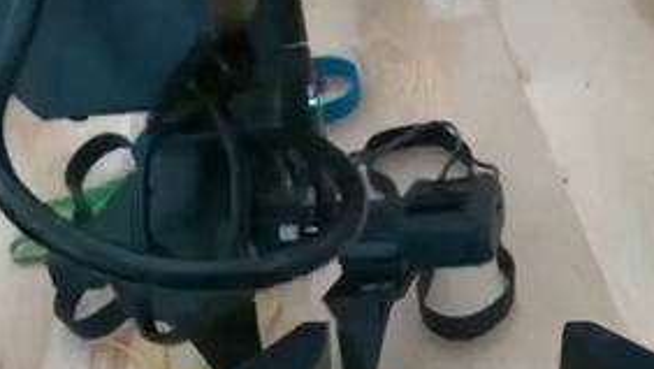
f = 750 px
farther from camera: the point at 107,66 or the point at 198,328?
point at 198,328
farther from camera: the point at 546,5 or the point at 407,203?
point at 546,5
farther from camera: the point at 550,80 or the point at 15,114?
point at 15,114
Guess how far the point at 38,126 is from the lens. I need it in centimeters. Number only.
54
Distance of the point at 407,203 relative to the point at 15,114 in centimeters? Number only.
40
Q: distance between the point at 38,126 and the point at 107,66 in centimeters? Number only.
38
